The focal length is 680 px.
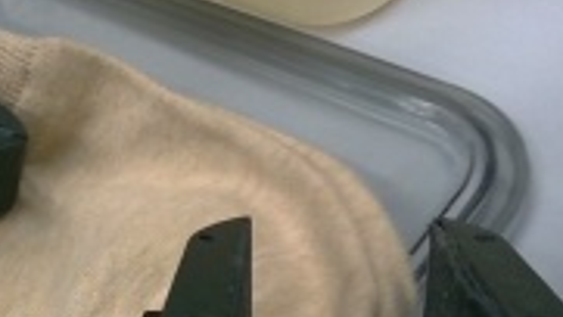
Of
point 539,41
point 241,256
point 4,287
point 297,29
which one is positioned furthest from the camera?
point 297,29

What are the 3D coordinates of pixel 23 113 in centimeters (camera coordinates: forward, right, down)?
(16.0, -6.0, -1.0)

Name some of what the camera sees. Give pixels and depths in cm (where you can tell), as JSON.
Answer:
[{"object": "clear glass tray", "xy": [468, 150]}, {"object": "beige sock", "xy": [94, 231], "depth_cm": 14.4}]

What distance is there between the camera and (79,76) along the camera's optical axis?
0.157 m

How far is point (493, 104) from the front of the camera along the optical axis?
167mm

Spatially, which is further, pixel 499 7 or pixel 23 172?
pixel 499 7

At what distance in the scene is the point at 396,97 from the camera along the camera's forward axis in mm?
174

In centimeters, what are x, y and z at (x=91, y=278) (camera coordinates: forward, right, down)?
(13.3, -3.8, 2.4)

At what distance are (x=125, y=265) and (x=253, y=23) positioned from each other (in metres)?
0.100

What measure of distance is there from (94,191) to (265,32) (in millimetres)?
75

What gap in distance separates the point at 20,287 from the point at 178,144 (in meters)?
0.047

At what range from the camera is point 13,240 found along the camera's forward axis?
0.155 meters

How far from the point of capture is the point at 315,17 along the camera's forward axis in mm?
196

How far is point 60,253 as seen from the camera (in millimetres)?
147

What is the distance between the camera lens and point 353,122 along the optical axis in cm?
17.3

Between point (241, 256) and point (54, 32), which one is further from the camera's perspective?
point (54, 32)

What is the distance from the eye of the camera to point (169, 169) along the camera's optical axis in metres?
0.148

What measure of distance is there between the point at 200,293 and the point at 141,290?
2.28 inches
